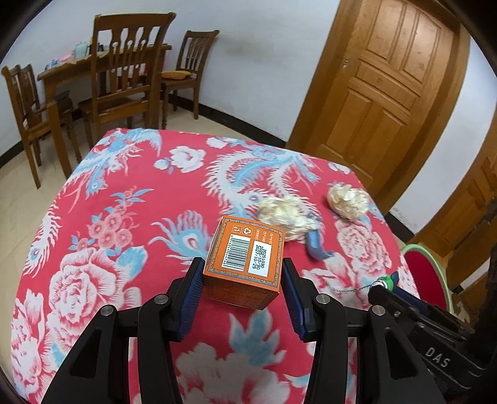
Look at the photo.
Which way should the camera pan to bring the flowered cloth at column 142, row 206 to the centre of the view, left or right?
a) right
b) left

b

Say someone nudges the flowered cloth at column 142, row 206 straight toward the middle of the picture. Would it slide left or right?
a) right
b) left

a

